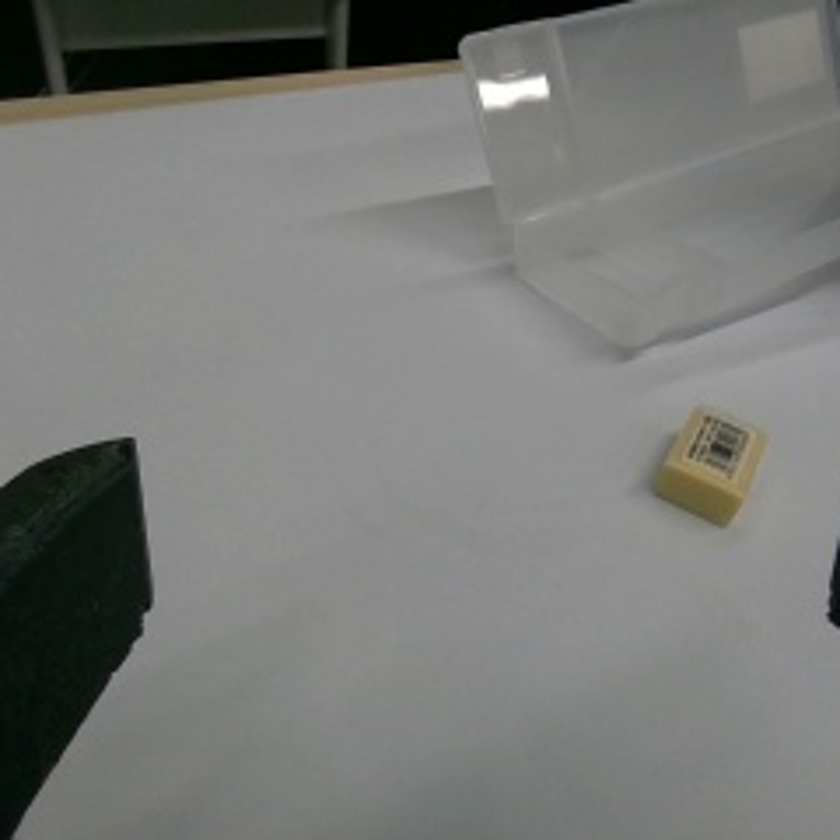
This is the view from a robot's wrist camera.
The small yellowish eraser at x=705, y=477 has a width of 2.3 centimeters.
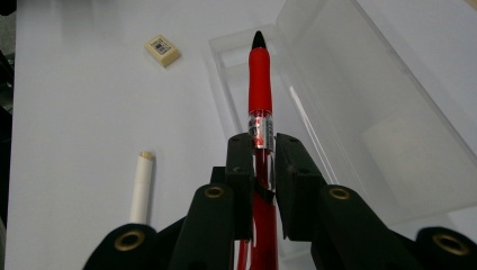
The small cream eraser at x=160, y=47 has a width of 3.4 centimeters.
